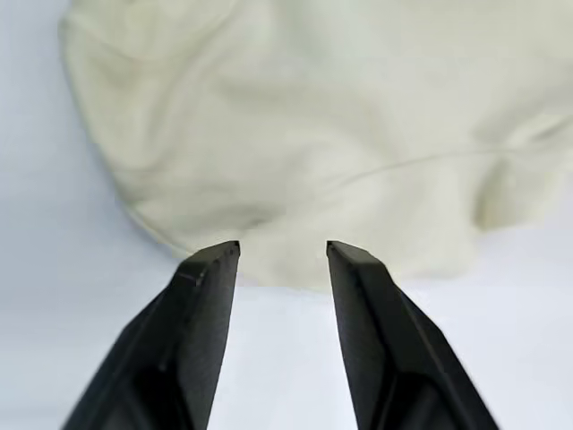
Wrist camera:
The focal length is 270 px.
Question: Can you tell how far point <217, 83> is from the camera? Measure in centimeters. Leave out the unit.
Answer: 12

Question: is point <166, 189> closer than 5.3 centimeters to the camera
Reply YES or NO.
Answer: NO

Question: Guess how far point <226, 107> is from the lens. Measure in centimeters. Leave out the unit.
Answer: 13

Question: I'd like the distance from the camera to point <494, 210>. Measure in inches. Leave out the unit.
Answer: 7

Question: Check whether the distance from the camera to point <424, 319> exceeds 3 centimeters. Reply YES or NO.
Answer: YES

